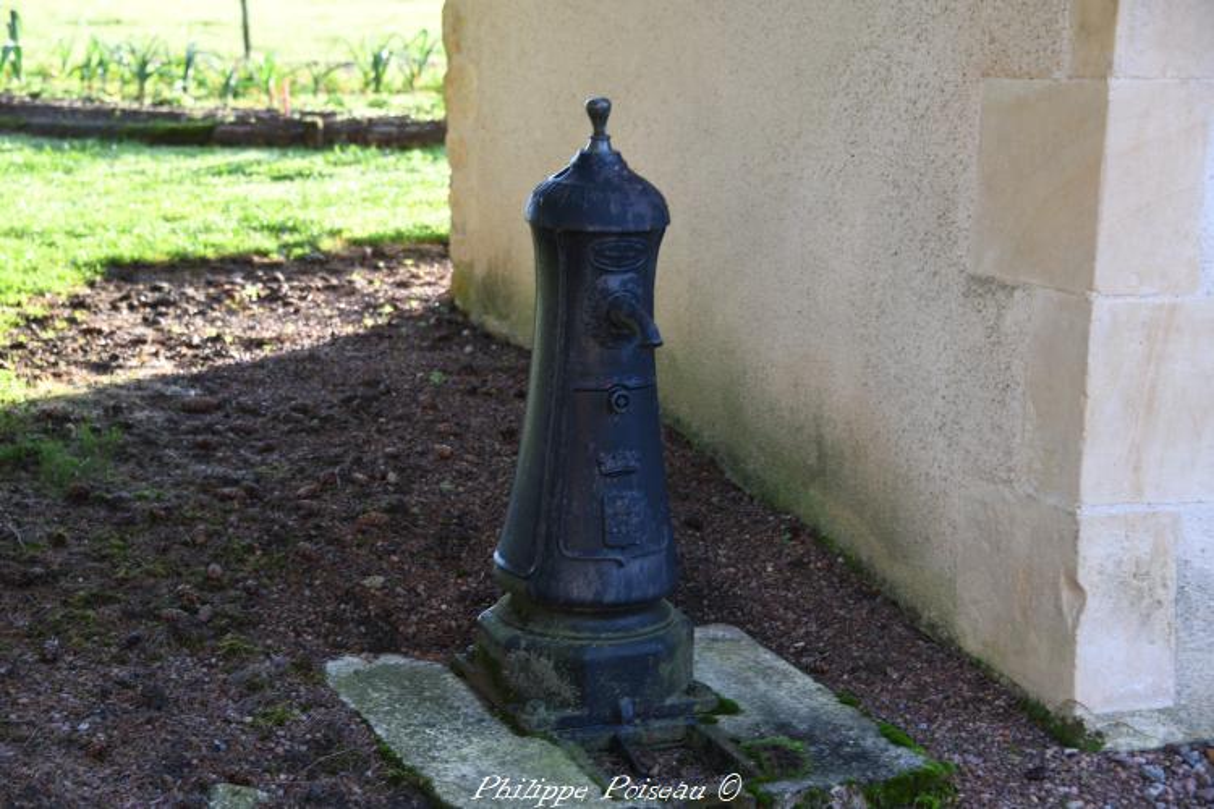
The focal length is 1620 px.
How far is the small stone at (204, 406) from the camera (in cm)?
593.8
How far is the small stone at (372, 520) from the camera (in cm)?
493.0
